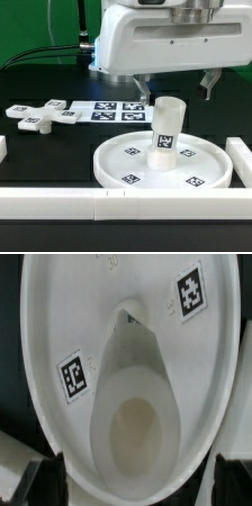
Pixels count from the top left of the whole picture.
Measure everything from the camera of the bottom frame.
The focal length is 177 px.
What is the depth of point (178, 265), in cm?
16.5
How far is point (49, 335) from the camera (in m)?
0.174
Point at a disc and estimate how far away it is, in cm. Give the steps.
Position in the image: (68, 299)
Opposite edges: (27, 379), (233, 379)
Size in pixels = 233 − 27 = 206 px
Real size ≈ 19.7 cm
Depth = focal length × real size / size in pixels = 177 × 19.7 / 206 = 16.9 cm
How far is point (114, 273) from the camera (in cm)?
16.7
